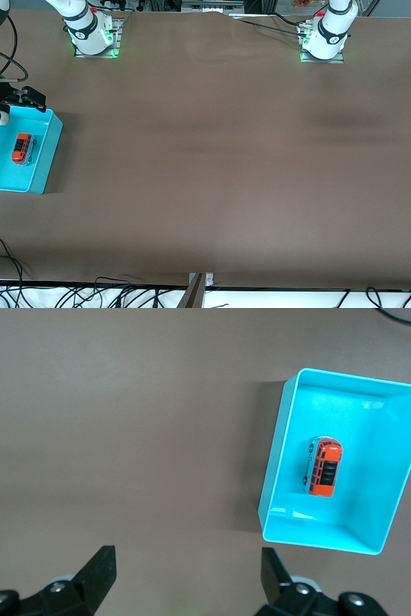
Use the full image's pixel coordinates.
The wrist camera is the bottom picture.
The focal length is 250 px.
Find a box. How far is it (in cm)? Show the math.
Position in the image: (274, 481)
Endpoints: (325, 548), (352, 375)
Apparent size = sqrt((352 - 325)^2 + (548 - 375)^2) = 175 px
Physical size ≈ 32.1 cm
Distance = focal length * physical size / apparent size = 250 * 32.1 / 175 = 45.9 cm
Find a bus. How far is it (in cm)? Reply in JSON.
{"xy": [324, 467], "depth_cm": 49.6}
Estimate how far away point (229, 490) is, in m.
0.56
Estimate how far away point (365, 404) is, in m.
0.52
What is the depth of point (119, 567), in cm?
60.1
